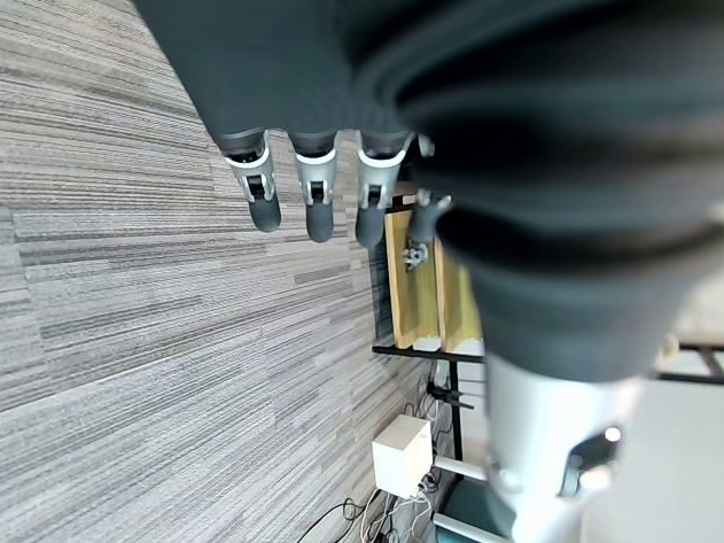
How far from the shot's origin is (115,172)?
1.984ft

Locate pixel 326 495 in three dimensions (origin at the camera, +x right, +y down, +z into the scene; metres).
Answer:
(-0.104, 0.664, 1.021)

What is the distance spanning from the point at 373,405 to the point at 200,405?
674mm

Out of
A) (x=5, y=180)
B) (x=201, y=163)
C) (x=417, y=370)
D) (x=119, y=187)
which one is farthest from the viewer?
(x=417, y=370)

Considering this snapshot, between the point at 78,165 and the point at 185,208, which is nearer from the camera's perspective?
the point at 78,165

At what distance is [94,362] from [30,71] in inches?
16.85

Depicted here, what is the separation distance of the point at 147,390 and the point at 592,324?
29.28 inches

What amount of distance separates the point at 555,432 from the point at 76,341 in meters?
0.675

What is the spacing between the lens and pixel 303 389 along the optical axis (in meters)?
0.960

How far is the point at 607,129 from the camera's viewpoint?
0.150 ft

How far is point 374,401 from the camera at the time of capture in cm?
125.4

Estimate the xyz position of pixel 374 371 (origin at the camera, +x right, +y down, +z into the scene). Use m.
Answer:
(0.047, 0.362, 1.259)

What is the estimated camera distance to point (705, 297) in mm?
1003

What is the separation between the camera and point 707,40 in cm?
3.8

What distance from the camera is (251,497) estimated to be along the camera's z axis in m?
0.812

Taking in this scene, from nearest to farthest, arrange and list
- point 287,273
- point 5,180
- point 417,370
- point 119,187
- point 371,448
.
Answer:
point 5,180 < point 119,187 < point 287,273 < point 371,448 < point 417,370

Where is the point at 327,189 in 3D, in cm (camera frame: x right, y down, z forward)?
(-1.4, -3.3, 14.7)

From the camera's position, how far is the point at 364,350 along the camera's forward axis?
1.204 metres

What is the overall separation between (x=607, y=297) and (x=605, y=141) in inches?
1.09

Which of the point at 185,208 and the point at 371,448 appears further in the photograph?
the point at 371,448

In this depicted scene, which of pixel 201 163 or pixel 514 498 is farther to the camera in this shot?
pixel 201 163

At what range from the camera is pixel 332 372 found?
3.472 feet

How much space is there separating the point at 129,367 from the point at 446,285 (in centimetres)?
89.2
